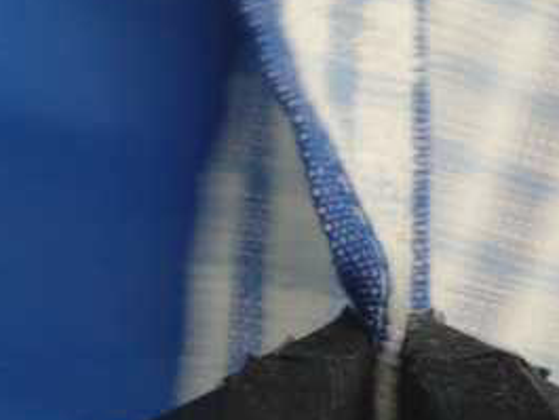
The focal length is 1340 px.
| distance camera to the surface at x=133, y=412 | 19.8 cm |
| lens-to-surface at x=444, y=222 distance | 19.9 cm |
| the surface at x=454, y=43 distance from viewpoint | 19.8 cm |
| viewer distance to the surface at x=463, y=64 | 19.8 cm |
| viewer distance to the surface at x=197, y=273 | 19.8 cm |
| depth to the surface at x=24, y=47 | 19.6 cm |
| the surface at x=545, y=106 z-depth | 19.9 cm |
